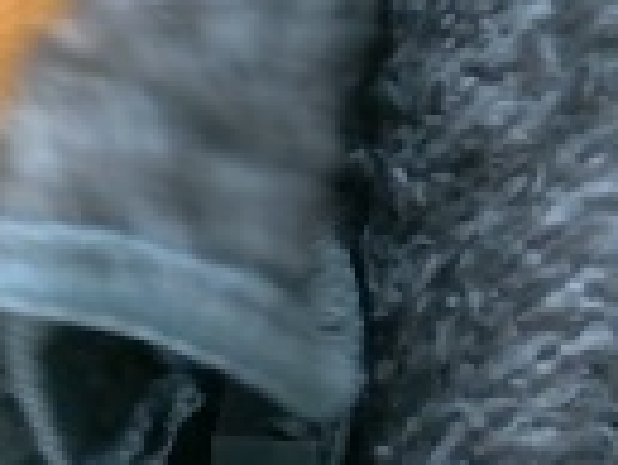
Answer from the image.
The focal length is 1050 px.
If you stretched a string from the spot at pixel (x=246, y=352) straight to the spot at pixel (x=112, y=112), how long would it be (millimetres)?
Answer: Roughly 20 millimetres in a straight line.
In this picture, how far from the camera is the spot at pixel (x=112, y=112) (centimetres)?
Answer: 7.8 centimetres or so.
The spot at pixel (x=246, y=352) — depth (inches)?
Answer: The spot at pixel (x=246, y=352) sits about 3.1 inches away.
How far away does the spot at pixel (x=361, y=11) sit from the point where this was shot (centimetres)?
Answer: 8.3 centimetres from the camera.
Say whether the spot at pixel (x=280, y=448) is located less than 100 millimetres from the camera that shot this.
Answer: yes
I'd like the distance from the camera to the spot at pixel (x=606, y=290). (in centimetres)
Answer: The spot at pixel (x=606, y=290) sits about 7.8 centimetres away.
